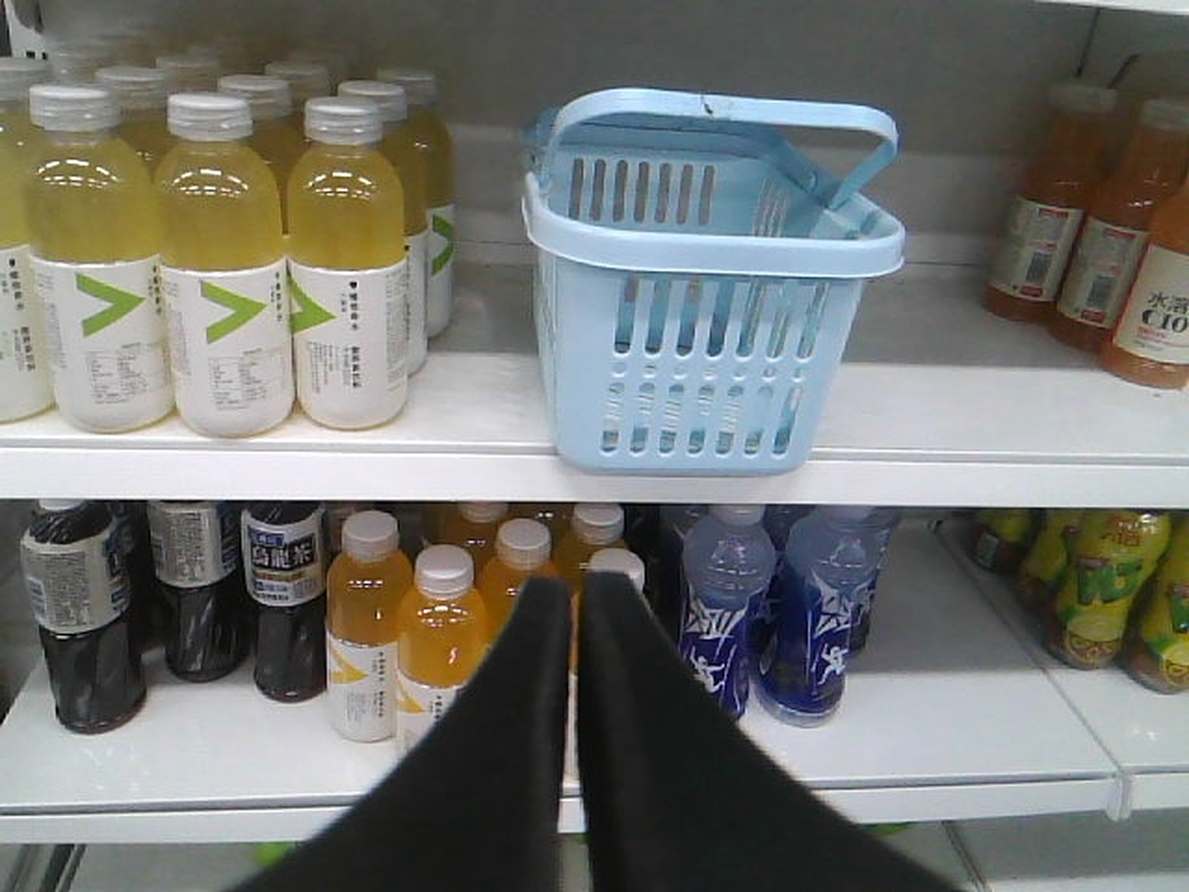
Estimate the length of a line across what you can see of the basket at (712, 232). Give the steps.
Real size ≈ 20.8 cm
Edges: (709, 472), (715, 95)
Apparent size = √((715 − 709)² + (472 − 95)²) = 377 px
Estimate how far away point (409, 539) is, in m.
0.71
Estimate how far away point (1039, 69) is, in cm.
82.4
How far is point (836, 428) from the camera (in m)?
0.61
